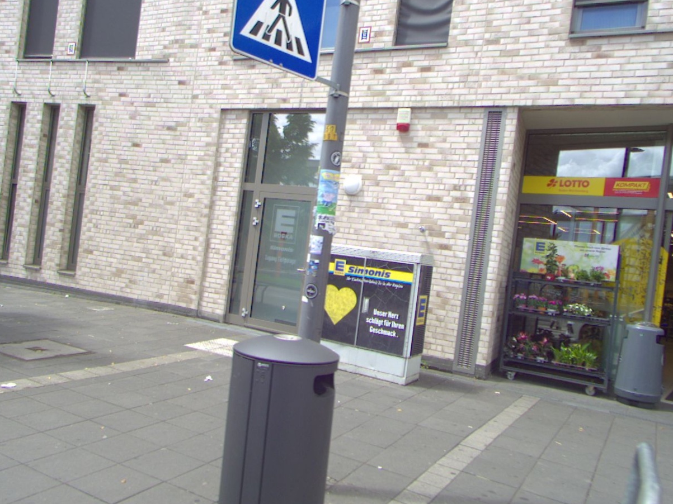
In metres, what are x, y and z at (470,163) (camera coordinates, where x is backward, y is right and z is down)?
(-7.90, 1.86, -1.19)

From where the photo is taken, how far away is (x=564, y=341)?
28.5 feet

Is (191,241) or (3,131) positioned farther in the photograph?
(3,131)

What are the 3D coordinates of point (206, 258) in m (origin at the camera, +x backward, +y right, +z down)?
(-9.73, -2.32, 0.12)

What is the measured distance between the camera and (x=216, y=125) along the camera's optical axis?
32.0 ft

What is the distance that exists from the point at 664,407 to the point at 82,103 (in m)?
11.0

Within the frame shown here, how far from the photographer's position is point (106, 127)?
34.5 feet

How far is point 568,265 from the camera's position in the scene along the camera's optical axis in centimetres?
810

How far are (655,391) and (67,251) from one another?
33.6 feet

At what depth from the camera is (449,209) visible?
8.02 metres

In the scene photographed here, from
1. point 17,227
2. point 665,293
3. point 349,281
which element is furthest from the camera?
point 17,227

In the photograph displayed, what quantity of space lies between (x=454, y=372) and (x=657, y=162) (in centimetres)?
404

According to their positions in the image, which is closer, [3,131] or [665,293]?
[665,293]

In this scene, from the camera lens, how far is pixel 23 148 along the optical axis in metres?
11.1

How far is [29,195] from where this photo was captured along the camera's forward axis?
36.1ft

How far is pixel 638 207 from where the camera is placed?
793 cm

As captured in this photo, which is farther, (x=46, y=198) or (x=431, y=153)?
(x=46, y=198)

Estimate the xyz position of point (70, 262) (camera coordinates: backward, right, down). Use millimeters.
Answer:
(-10881, -5377, 213)

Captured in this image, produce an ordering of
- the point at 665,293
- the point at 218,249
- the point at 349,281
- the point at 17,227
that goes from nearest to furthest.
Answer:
the point at 349,281, the point at 665,293, the point at 218,249, the point at 17,227

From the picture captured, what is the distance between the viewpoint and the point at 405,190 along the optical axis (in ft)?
27.2

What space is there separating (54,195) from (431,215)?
24.7ft

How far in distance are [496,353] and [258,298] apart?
4655 millimetres

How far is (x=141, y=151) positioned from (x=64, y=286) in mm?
3043
